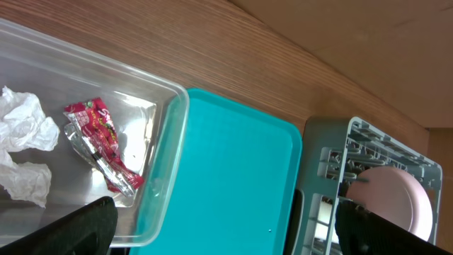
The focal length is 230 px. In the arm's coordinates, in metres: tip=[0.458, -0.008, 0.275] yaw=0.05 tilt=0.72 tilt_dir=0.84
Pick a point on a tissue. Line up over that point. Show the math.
Tissue: pixel (29, 130)
Spot straight below the gripper: (125, 155)
Offset right in the image ≈ -0.107 m
Offset up in the image ≈ 0.034 m
Image right, in the arm's axes = (cos(yaw), sin(yaw)) = (cos(0.05), sin(0.05)) = (0.999, 0.050)
Image up, in the arm's axes = (-sin(yaw), cos(yaw)) = (-0.050, 0.999)
Move = offset right × image right + offset up × image up = -0.107 × (0.999, 0.050) + 0.034 × (-0.050, 0.999) = (-0.109, 0.029) m
Goal = tip + move = (0.458, -0.008) + (-0.109, 0.029) = (0.349, 0.021) m
Distance to move = √((-0.109)² + 0.029²) = 0.113 m
Lined up before moving (within 0.02 m)? 0.113 ≥ 0.02, so no
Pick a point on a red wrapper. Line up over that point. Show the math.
Red wrapper: pixel (90, 116)
Spot straight below the gripper: (125, 155)
Offset right in the image ≈ -0.046 m
Offset up in the image ≈ 0.052 m
Image right, in the arm's axes = (cos(yaw), sin(yaw)) = (cos(0.05), sin(0.05)) = (0.999, 0.050)
Image up, in the arm's axes = (-sin(yaw), cos(yaw)) = (-0.050, 0.999)
Move = offset right × image right + offset up × image up = -0.046 × (0.999, 0.050) + 0.052 × (-0.050, 0.999) = (-0.049, 0.050) m
Goal = tip + move = (0.458, -0.008) + (-0.049, 0.050) = (0.409, 0.042) m
Distance to move = √((-0.049)² + 0.050²) = 0.070 m
Lined up before moving (within 0.02 m)? 0.070 ≥ 0.02, so no
